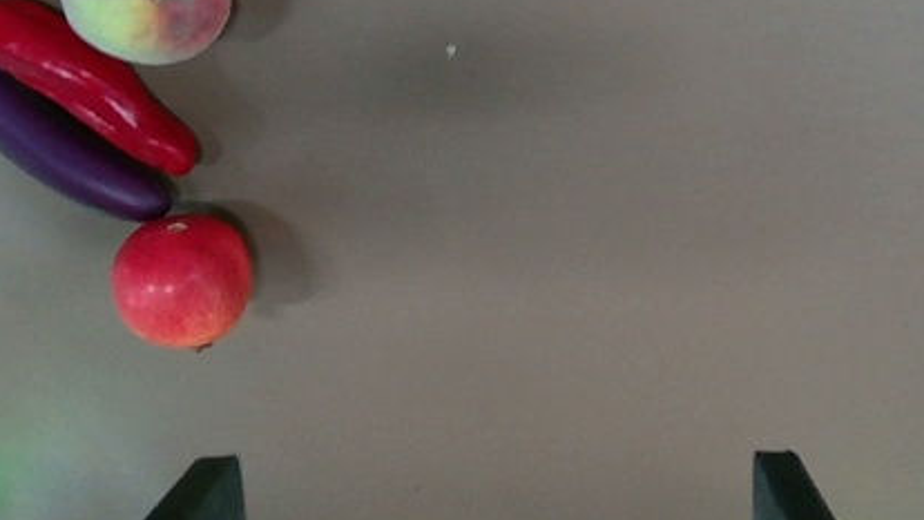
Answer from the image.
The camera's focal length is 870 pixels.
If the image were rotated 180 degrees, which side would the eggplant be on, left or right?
Right.
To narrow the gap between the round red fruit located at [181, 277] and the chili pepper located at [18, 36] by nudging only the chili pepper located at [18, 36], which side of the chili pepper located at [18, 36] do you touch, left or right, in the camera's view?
Left.
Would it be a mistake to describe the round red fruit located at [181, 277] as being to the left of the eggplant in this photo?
Yes.
